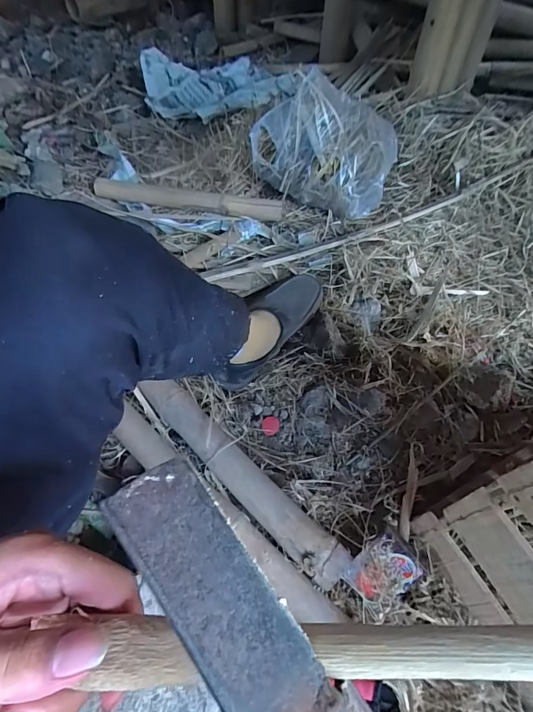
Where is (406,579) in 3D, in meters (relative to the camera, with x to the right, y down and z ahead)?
(0.175, 0.279, 0.486)

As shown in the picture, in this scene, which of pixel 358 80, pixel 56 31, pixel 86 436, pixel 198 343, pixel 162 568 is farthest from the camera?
pixel 56 31

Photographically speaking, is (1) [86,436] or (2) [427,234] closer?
(1) [86,436]

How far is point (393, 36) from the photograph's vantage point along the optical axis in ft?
4.313

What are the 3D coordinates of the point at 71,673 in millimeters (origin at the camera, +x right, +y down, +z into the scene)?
(-70, 113, 139)

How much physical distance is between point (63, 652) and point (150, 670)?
0.032 metres

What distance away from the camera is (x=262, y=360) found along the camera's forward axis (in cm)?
64.1

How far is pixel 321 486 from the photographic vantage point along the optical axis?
1.900 ft

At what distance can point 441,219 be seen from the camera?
83.9 cm

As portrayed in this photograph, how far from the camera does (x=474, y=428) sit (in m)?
0.620

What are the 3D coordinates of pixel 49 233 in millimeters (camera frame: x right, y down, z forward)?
(-119, -67, 214)

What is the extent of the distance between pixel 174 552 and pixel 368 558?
1.472ft

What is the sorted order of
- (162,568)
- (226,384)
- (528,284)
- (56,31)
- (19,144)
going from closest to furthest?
(162,568), (226,384), (528,284), (19,144), (56,31)

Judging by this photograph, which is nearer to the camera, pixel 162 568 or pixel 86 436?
pixel 162 568

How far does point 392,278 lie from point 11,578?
28.95 inches

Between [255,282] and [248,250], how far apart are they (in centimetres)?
8.0

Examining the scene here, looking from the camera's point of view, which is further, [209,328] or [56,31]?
[56,31]

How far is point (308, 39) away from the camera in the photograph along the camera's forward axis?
55.86 inches

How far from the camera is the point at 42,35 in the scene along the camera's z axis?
1406 mm

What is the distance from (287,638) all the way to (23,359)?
0.604 feet

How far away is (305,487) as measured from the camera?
56.8cm

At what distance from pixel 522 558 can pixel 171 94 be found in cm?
138.3

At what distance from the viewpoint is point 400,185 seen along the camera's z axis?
0.924 m
